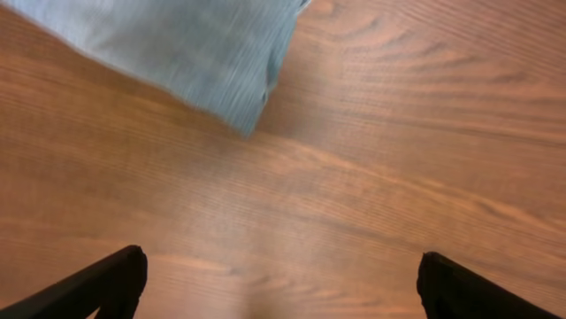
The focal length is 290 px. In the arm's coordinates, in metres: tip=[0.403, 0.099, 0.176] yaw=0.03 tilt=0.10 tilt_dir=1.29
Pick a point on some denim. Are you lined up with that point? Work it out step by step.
Denim: at (199, 47)
Going straight down, the gripper lands at: (277, 127)
Offset right in the picture ≈ -0.065 m
Offset up in the picture ≈ 0.069 m
Picture right, in the arm's axes = (cos(yaw), sin(yaw)) = (cos(0.03), sin(0.03)) = (1.000, 0.030)
Picture up, in the arm's axes = (-sin(yaw), cos(yaw)) = (-0.030, 1.000)
Move = offset right × picture right + offset up × picture up = -0.065 × (1.000, 0.030) + 0.069 × (-0.030, 1.000) = (-0.067, 0.067) m
Target = tip + move = (0.403, 0.099) + (-0.067, 0.067) = (0.336, 0.166) m
Distance to move = √((-0.067)² + 0.067²) = 0.095 m
Lined up (within 0.02 m)? 0.095 ≥ 0.02, so no
